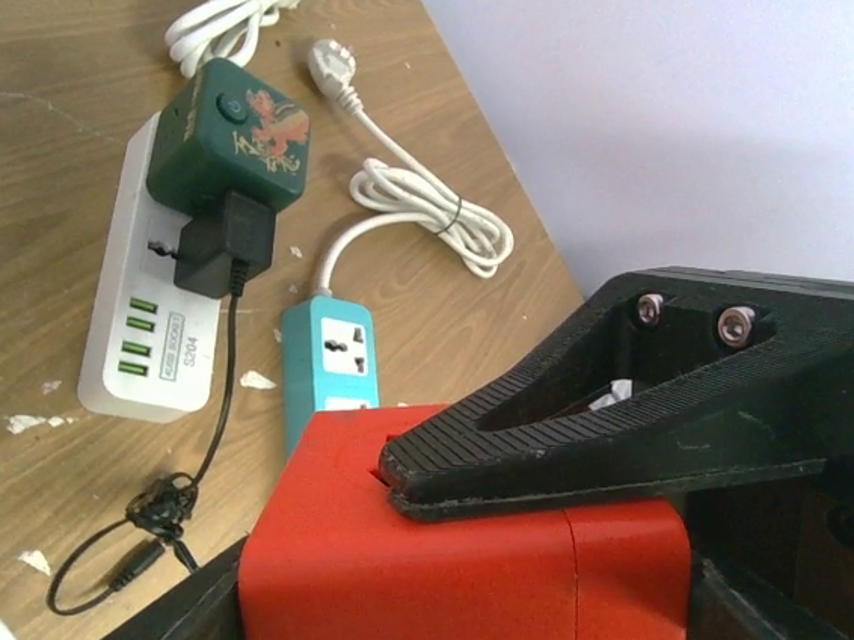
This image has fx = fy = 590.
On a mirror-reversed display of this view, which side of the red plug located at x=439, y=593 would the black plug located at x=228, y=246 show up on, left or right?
right

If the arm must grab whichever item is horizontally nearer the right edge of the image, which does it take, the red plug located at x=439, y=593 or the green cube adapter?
the red plug

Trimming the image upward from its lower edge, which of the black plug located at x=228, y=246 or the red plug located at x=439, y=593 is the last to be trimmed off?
the black plug

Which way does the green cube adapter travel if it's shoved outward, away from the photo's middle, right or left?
left

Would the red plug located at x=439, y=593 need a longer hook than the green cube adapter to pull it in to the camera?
no

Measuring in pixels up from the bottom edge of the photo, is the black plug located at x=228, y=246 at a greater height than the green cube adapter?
no

